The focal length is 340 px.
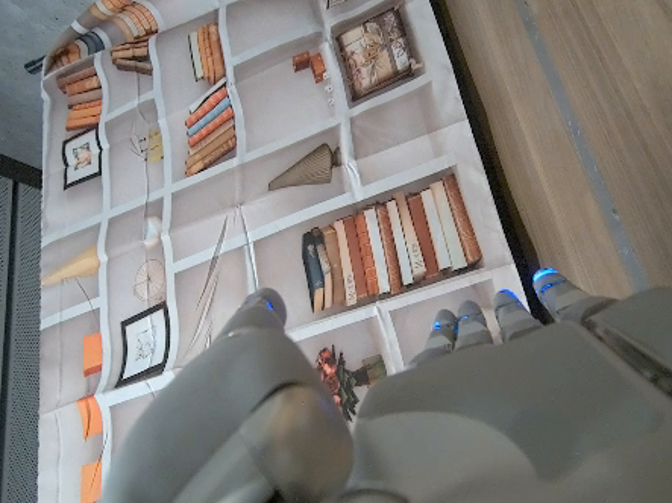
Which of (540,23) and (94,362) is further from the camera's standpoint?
(94,362)

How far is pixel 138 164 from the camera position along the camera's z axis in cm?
71.9

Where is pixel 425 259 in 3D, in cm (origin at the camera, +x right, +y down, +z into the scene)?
(12.7, 1.1, 45.7)

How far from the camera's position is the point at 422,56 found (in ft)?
1.781

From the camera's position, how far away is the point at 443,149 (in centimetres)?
48.5

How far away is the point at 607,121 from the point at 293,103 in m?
0.528

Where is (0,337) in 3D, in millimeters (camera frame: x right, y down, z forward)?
(-1069, 259, 1239)

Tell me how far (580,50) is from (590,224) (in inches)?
4.70

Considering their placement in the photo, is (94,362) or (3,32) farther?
(3,32)

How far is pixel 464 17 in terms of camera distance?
0.468m

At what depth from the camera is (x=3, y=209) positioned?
136.3 centimetres

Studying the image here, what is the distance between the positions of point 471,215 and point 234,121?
46.9cm

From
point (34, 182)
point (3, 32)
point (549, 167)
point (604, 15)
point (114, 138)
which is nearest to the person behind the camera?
point (604, 15)

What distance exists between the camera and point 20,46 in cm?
105.1

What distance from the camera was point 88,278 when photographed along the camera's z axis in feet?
2.240

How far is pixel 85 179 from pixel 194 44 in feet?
1.089

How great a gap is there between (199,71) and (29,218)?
43.68 inches

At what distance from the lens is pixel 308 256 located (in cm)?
53.3

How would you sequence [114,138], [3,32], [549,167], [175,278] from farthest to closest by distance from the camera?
[3,32], [114,138], [175,278], [549,167]

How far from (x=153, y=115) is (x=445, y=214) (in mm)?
606

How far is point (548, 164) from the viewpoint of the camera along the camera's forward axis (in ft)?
0.987

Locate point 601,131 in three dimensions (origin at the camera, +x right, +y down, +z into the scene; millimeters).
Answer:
(177, -74, 204)

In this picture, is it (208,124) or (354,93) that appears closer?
(354,93)
